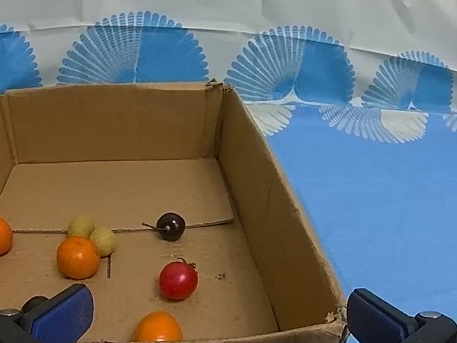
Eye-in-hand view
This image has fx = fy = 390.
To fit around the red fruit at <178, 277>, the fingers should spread 3.0 centimeters.
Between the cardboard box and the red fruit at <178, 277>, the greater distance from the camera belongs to the cardboard box.
